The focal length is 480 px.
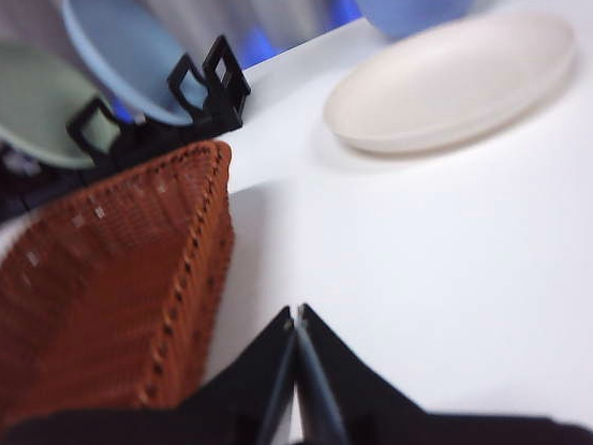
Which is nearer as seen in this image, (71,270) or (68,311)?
(68,311)

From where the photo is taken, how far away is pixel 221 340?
0.30m

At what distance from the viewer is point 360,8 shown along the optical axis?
0.55 metres

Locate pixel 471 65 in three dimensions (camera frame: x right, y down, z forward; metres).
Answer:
(0.154, -0.138, 0.429)

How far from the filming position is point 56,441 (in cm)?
5.4

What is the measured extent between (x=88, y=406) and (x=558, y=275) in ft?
0.90

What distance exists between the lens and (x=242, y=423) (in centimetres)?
6.3

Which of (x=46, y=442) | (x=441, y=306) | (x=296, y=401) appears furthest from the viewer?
(x=441, y=306)

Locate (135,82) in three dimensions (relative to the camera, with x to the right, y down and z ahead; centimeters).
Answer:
(-18.1, -15.9, 54.8)

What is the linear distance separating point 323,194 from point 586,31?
0.26m

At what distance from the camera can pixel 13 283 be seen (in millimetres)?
360

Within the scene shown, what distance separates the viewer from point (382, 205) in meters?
0.33

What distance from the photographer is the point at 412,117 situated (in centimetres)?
40.4

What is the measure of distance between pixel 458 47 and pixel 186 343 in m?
0.38

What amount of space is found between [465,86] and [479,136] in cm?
7.9

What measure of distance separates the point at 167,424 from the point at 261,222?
329mm

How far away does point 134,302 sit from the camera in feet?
1.18

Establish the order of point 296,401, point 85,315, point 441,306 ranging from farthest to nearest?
point 85,315
point 441,306
point 296,401

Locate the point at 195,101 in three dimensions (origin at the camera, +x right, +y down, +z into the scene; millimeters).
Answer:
(-125, -151, 602)

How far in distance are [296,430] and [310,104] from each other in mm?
384

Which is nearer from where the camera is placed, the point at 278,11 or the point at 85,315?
the point at 85,315

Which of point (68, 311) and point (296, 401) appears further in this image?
point (68, 311)

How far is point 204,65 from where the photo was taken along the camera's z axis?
0.53 m
